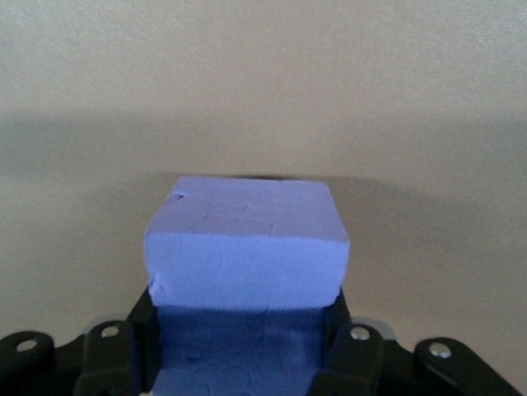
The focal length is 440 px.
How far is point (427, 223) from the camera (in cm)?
21.4
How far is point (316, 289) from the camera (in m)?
0.127
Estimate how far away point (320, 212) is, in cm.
14.6
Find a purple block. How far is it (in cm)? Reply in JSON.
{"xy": [241, 245], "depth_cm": 12.2}
